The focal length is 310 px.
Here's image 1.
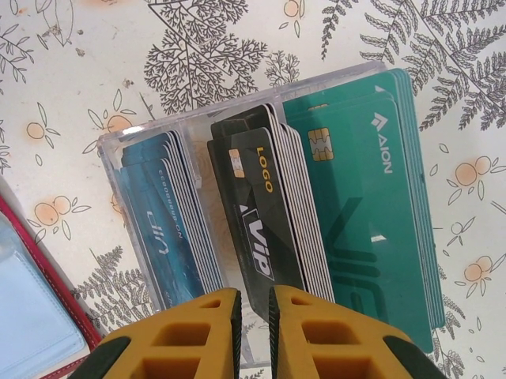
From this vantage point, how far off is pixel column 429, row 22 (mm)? 152 millimeters
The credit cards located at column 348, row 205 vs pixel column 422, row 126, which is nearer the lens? The credit cards located at column 348, row 205
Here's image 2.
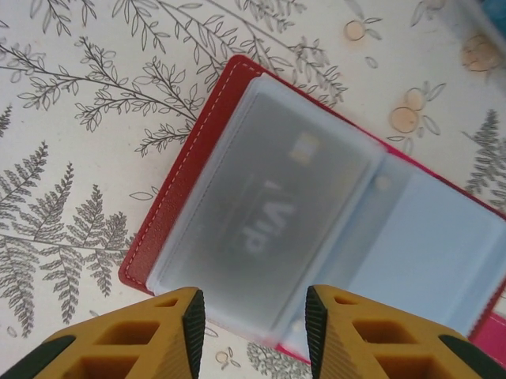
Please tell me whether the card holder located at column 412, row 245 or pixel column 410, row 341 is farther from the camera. The card holder located at column 412, row 245
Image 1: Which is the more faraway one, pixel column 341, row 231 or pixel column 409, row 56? Pixel column 409, row 56
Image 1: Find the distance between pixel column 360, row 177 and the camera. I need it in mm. 101 millimeters
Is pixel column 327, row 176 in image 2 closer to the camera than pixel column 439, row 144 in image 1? Yes
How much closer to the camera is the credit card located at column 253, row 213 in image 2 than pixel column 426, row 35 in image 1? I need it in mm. 25 millimeters
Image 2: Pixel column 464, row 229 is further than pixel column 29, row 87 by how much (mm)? 22 millimeters
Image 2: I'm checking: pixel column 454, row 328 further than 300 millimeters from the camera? No
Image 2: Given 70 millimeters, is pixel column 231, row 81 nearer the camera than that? No
